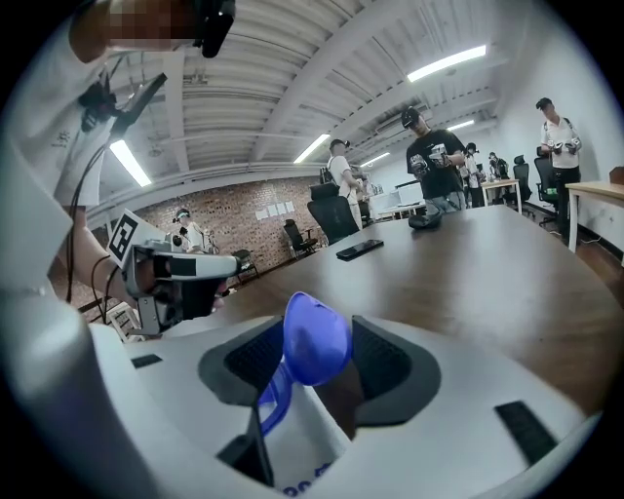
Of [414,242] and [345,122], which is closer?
[414,242]

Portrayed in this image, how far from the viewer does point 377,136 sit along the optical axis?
3311 millimetres

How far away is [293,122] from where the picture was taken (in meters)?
2.515

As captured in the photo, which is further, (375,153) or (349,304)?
(375,153)

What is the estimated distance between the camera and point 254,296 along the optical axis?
0.384 meters

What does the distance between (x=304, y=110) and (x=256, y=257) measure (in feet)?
11.290

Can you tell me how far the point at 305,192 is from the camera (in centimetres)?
460.6

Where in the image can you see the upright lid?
(314, 338)

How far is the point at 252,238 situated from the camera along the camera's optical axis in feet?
11.634

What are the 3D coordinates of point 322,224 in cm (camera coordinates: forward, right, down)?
(133.3, 8.2, -19.9)

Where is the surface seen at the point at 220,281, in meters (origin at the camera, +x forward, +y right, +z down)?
(0.169, -0.119, 0.045)

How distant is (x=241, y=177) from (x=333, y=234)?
3.256m

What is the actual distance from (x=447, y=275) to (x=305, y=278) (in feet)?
1.097

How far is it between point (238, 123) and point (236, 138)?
0.456m

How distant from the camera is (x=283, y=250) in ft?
13.342

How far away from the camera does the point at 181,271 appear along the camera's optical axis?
0.126 metres

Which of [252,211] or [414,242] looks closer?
[414,242]

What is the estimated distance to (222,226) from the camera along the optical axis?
312.4 centimetres
